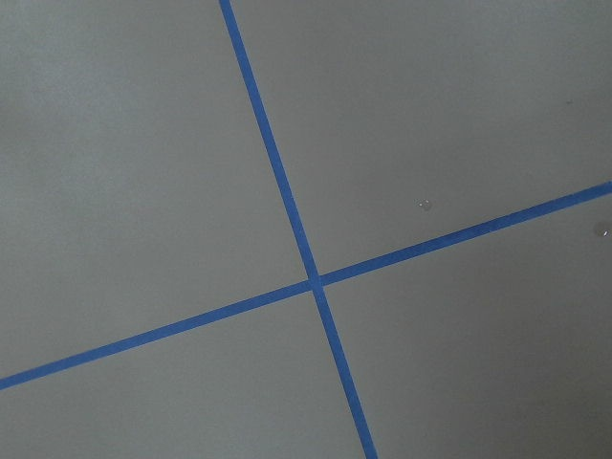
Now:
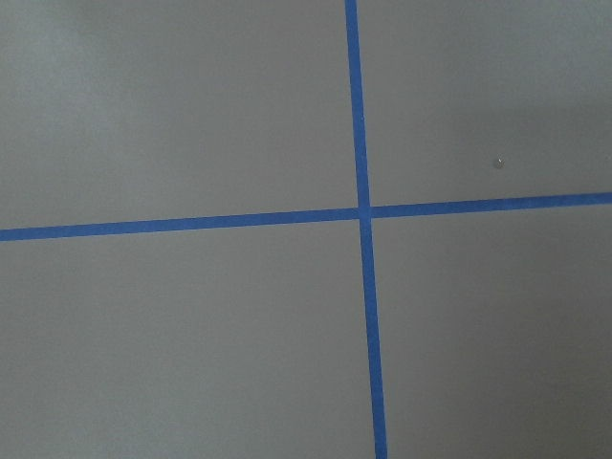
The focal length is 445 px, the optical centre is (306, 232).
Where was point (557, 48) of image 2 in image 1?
[453, 83]
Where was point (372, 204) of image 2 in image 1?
[320, 273]
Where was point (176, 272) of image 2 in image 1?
[163, 378]
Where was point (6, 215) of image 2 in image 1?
[9, 362]
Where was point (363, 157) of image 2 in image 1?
[301, 232]
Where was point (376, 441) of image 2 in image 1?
out of view
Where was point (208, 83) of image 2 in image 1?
[150, 202]
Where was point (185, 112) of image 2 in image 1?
[136, 233]
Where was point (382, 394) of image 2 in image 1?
[374, 447]
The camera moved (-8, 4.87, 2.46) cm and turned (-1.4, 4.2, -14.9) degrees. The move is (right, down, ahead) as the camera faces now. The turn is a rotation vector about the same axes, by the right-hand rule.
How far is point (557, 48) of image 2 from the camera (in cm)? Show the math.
Match in image 1: (453, 83)
Lens distortion: small
Without the rotation = (453, 83) rotated by (1.4, -4.2, 14.9) degrees = (453, 113)
Disparity in x = 453 - 557 = -104 px
Pixels from centre = 453 - 306 = 147 px
Depth = (focal length · move right - pixels from centre · move ahead) / disparity = (445 · (-8) - 147 · 2.46) / (-104) = (-3560 - 361.62) / (-104) = -3921.62 / (-104) = 37.7 cm
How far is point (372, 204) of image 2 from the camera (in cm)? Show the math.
Match in image 1: (320, 273)
Lens distortion: small
Without the rotation = (320, 273) rotated by (1.4, -4.2, 14.9) degrees = (278, 260)
Disparity in x = 278 - 372 = -94 px
Pixels from centre = 278 - 306 = -28 px
Depth = (focal length · move right - pixels from centre · move ahead) / disparity = (445 · (-8) - (-28) · 2.46) / (-94) = (-3560 - (-68.88)) / (-94) = -3491.12 / (-94) = 37.1 cm
